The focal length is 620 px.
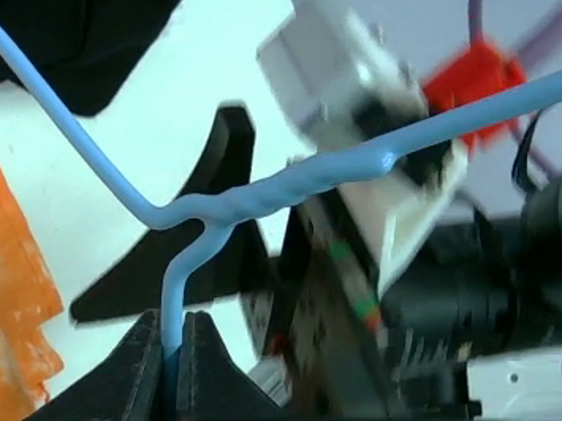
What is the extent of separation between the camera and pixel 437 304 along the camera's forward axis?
0.218m

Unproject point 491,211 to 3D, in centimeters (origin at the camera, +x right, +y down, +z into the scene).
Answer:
(26.2, 0.3, 81.8)

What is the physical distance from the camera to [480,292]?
0.738 ft

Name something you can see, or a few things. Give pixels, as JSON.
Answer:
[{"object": "thin pale blue wire hanger", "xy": [40, 89]}]

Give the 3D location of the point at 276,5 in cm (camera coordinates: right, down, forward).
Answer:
(-0.8, -24.8, 77.5)

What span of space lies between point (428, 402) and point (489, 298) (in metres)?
0.352

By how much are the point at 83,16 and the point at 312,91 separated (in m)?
0.306

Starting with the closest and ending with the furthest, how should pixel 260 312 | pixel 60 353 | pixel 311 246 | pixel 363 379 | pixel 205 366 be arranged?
1. pixel 205 366
2. pixel 363 379
3. pixel 311 246
4. pixel 260 312
5. pixel 60 353

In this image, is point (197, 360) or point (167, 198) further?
point (167, 198)

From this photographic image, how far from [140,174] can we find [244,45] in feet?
0.792

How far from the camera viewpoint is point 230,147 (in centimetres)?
24.0

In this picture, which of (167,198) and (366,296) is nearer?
(366,296)

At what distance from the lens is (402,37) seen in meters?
0.795

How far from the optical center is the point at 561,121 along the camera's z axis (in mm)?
746

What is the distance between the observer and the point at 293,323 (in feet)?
0.745

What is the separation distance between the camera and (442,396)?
0.542 m

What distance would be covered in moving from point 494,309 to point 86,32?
0.332m

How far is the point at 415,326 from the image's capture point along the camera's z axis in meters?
0.216
